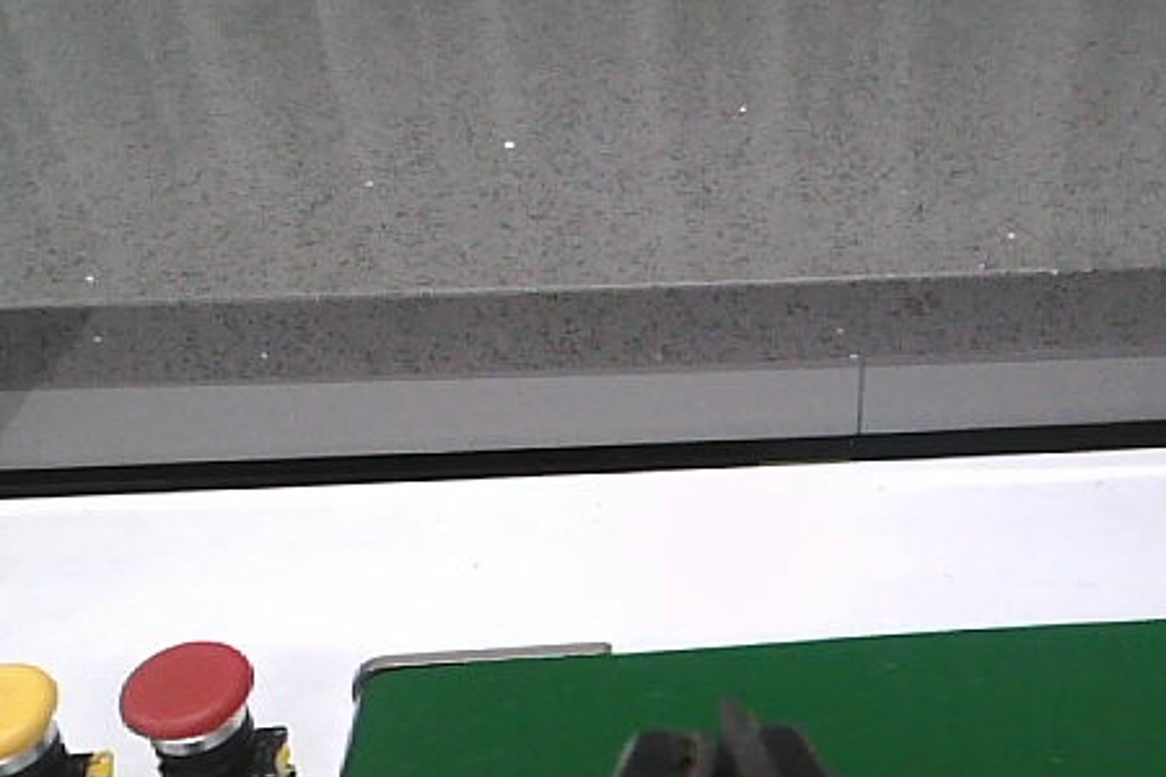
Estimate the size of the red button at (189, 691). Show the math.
True size ≈ 3.7 cm
Opposite edges: (123, 691), (250, 691)
Apparent size = 250 − 123 = 127 px
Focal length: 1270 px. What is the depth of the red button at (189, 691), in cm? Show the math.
Depth = focal length × true size / apparent size = 1270 × 3.7 / 127 = 37.0 cm
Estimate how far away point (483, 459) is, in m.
0.59
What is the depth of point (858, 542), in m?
0.54
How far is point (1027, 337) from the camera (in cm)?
54.9
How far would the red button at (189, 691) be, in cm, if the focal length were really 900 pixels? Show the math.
Depth = focal length × true size / apparent size = 900 × 3.7 / 127 = 26.2 cm
